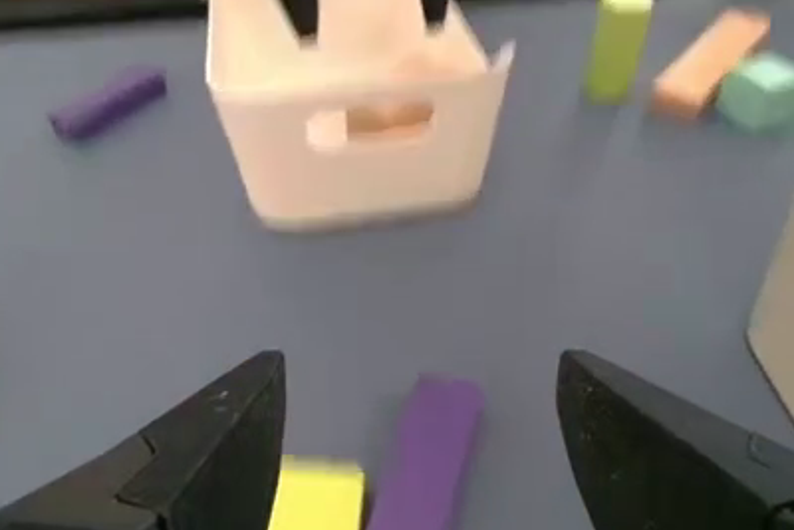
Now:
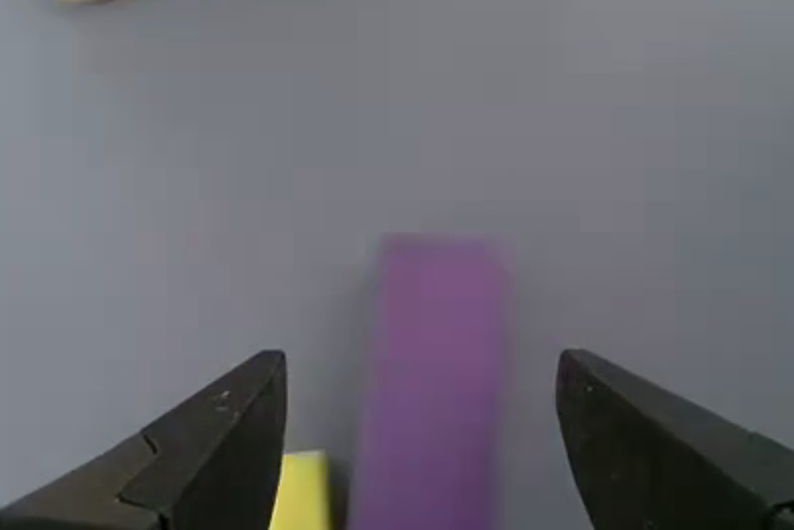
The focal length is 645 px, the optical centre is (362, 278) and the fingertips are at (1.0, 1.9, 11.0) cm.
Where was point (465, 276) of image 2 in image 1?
[458, 408]
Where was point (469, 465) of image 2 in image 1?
[445, 513]
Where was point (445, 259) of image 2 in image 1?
[449, 397]
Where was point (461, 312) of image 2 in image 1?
[451, 427]
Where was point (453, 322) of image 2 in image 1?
[446, 431]
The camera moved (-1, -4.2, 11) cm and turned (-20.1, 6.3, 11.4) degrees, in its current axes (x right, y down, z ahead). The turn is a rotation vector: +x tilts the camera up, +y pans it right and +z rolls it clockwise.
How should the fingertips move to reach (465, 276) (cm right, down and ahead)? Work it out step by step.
In image 1: (458, 408)
Lens distortion: small
With the camera's turn undone = (458, 408) rotated by (20.1, -6.3, -11.4) degrees = (387, 166)
Parallax in y = 166 - 276 = -110 px
Pixels from centre = 166 - 278 = -112 px
Depth = (focal length × move down - pixels from centre × move ahead) / parallax = (645 × (-4.2) - (-112) × 11) / (-110) = (-2709 - (-1232)) / (-110) = -1477 / (-110) = 13.4 cm
Right of the camera = (x - centre x) × depth / focal length = (465 - 362) × 13.4 / 645 = 2.1 cm
Down from the camera = (y - centre y) × depth / focal length = (276 - 278) × 13.4 / 645 = 0.0 cm
From the fingertips = (right, down, depth) - fingertips = (2.1, 0.0, 13.4) - (1.0, 1.9, 11.0) = (1.1, -1.9, 2.4) cm
Between the fingers? no
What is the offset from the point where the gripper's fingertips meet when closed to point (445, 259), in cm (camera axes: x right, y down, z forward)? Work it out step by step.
In image 1: (449, 397)
Lens distortion: small
With the camera's turn undone = (449, 397) rotated by (20.1, -6.3, -11.4) degrees = (376, 157)
Parallax in y = 157 - 259 = -102 px
Pixels from centre = 157 - 278 = -121 px
Depth = (focal length × move down - pixels from centre × move ahead) / parallax = (645 × (-4.2) - (-121) × 11) / (-102) = (-2709 - (-1331)) / (-102) = -1378 / (-102) = 13.5 cm
Right of the camera = (x - centre x) × depth / focal length = (445 - 362) × 13.5 / 645 = 1.7 cm
Down from the camera = (y - centre y) × depth / focal length = (259 - 278) × 13.5 / 645 = -0.4 cm
From the fingertips = (right, down, depth) - fingertips = (1.7, -0.4, 13.5) - (1.0, 1.9, 11.0) = (0.7, -2.3, 2.5) cm
Between the fingers? no
